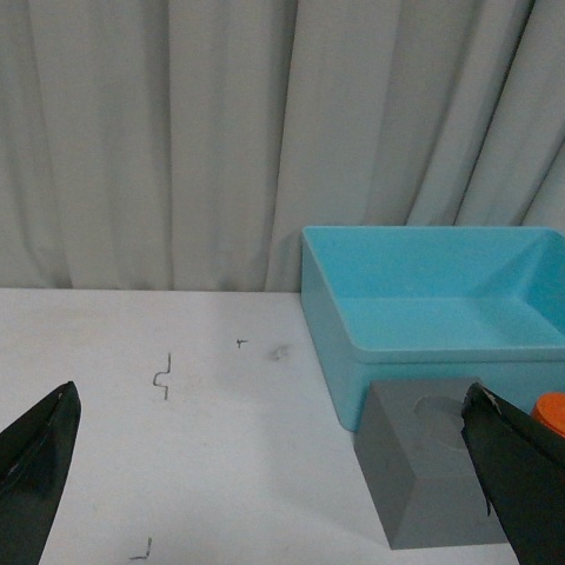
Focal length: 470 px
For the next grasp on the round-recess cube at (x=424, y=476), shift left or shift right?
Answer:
right
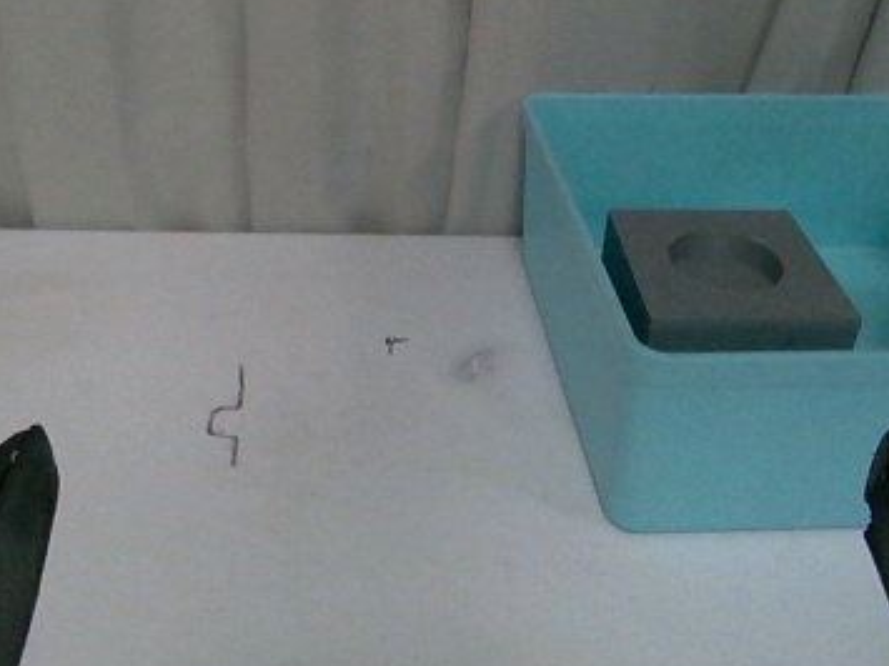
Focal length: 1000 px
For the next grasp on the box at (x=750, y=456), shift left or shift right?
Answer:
right
